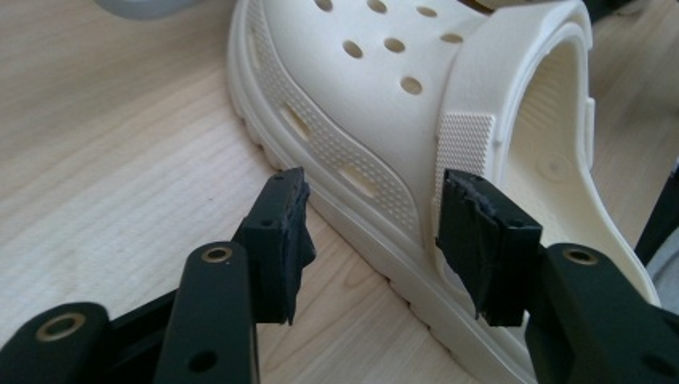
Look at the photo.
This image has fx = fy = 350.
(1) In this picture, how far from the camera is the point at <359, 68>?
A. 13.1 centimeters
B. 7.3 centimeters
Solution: A
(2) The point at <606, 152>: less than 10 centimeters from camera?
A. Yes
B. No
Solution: B
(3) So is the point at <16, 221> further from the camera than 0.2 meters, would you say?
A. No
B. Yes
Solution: A
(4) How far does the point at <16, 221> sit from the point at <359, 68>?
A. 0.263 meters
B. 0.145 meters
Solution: B
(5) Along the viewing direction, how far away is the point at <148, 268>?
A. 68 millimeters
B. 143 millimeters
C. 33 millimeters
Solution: B
